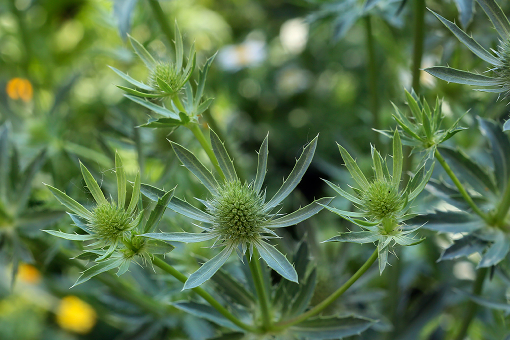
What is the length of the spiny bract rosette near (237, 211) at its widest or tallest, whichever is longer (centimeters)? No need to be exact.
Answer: 5 cm
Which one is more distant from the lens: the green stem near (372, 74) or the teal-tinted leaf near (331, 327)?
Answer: the green stem
